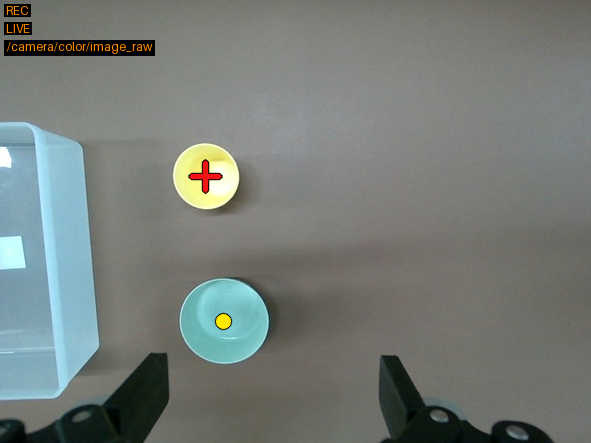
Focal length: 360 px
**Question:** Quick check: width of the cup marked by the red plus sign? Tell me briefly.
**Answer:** Approximately 8.4 cm.

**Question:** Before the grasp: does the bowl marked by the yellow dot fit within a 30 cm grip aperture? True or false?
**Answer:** True.

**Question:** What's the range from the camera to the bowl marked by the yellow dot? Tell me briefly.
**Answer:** 51.8 cm, roughly.

